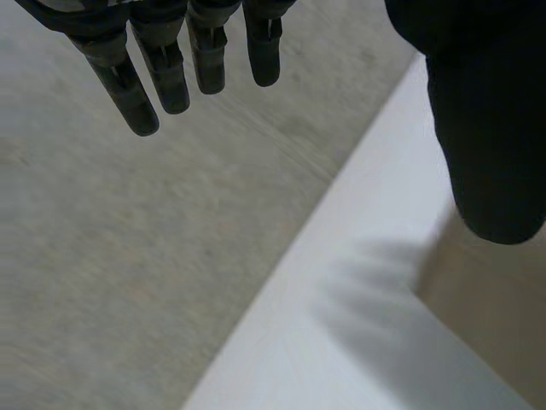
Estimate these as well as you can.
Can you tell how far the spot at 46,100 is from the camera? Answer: Looks like 0.461 m.
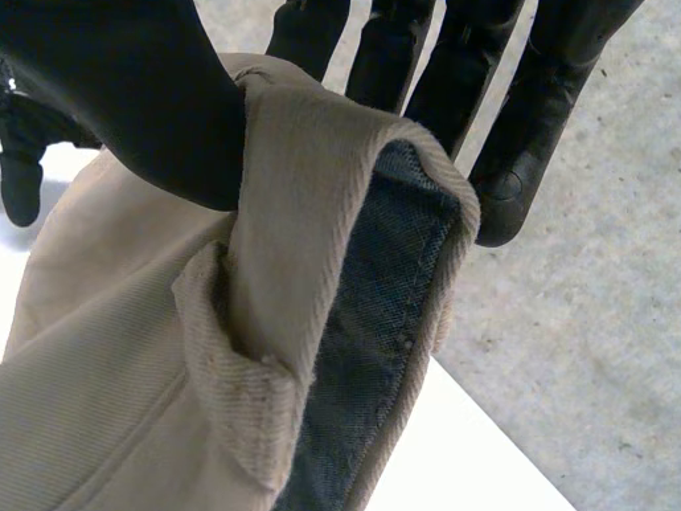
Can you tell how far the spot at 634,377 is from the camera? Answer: Looks like 0.655 m.
